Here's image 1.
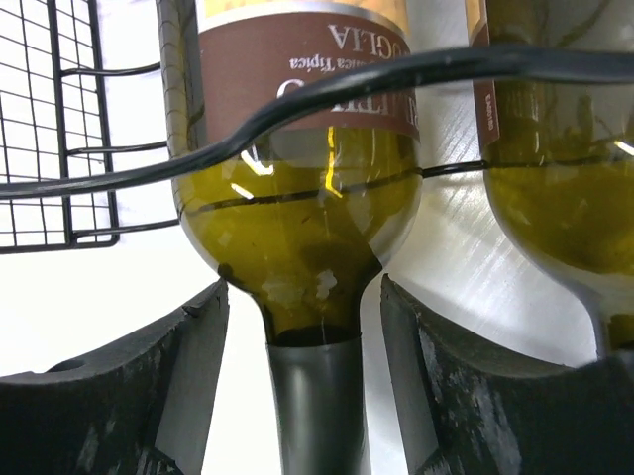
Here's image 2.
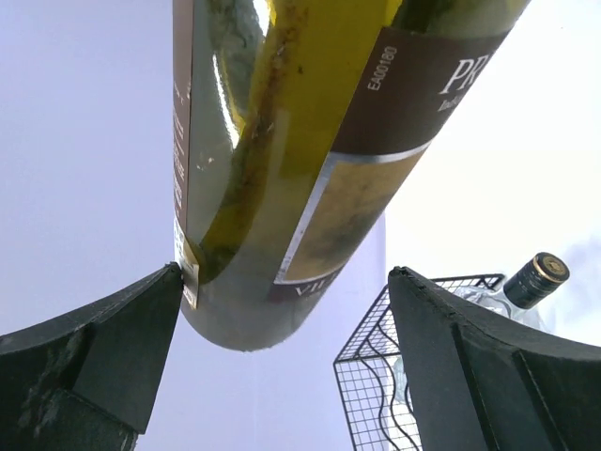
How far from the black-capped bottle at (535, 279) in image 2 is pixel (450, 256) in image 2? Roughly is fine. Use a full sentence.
A straight line from pixel (450, 256) in image 2 to the black-capped bottle at (535, 279) in image 2 would be 20 cm long.
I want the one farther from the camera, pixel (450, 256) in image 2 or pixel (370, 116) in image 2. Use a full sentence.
Out of pixel (450, 256) in image 2 and pixel (370, 116) in image 2, the one further from the camera is pixel (450, 256) in image 2.
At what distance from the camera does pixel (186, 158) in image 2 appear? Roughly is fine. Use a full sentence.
The z-distance from the camera to pixel (186, 158) in image 2 is 10 cm.
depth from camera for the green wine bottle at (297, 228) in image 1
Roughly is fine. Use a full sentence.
From the look of it, the green wine bottle at (297, 228) in image 1 is 9 cm from the camera.
